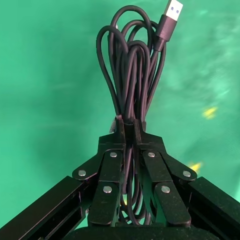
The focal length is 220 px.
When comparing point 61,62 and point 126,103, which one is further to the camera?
point 61,62

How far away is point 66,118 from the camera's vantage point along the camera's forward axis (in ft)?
0.73

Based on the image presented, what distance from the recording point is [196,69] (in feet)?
0.65

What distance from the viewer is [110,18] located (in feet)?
0.65

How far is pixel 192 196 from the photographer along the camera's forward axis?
98mm

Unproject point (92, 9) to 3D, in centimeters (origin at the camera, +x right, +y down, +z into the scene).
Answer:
(-2.5, -10.0, 19.8)

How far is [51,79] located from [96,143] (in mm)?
79

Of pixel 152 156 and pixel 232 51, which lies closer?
pixel 152 156

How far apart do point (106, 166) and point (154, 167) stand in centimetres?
2.4

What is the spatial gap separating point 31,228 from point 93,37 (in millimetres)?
172

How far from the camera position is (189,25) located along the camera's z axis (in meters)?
0.19

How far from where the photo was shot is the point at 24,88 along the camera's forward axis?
0.728 feet

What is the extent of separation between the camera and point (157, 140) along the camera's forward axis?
0.14 metres

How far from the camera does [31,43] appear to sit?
211 mm

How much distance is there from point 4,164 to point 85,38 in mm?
166

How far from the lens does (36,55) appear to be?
0.21 meters

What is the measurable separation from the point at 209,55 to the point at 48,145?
18.2 centimetres

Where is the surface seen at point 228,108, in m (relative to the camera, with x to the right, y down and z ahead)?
(0.101, -0.011, 0.202)

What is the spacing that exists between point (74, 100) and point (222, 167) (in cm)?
16.1

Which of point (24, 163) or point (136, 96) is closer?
point (136, 96)

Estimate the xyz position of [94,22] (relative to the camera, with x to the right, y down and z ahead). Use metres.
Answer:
(-0.023, -0.089, 0.200)
